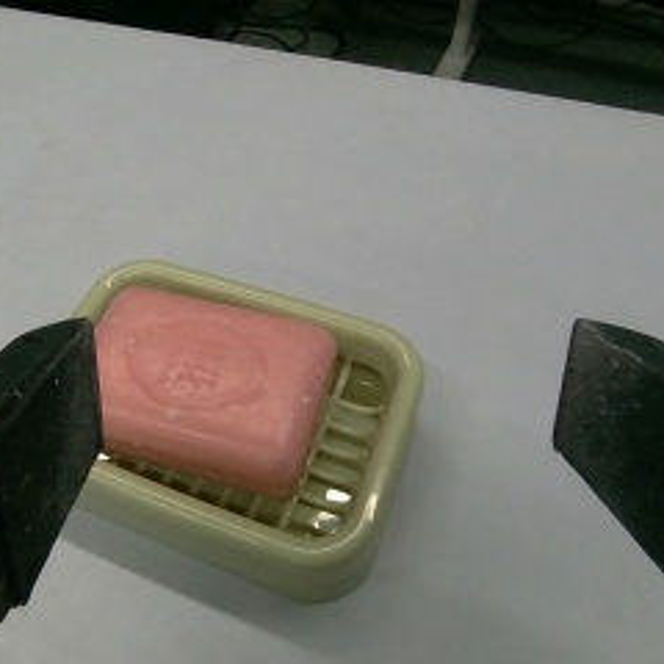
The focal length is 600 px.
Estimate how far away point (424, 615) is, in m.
0.179
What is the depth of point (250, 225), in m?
0.282
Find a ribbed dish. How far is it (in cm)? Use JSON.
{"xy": [391, 402], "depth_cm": 18.7}
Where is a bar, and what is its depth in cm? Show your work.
Position in the image: (211, 380)
Edges: (179, 469), (227, 304)
Size in the image = sqrt((227 - 179)**2 + (469 - 304)**2) = 172 px
Physical size ~ 5.5 cm
Distance from the camera = focal length * physical size / size in the image = 600 * 5.5 / 172 = 19.2 cm
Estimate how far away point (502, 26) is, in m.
1.659
